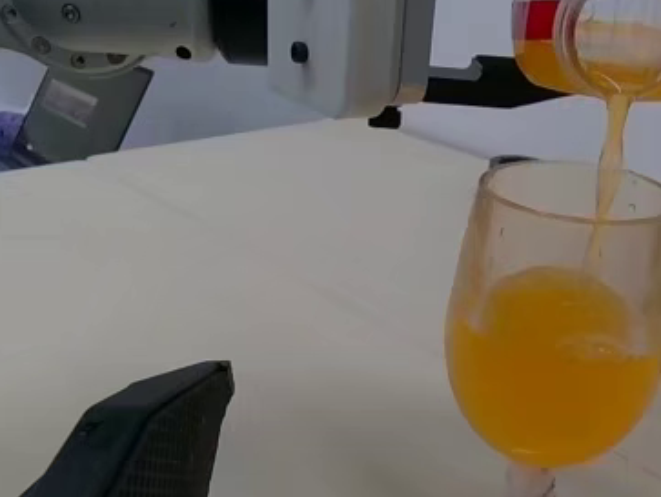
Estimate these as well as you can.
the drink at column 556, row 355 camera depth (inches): 7.5
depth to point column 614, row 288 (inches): 7.2
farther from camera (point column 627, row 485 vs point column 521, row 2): point column 627, row 485
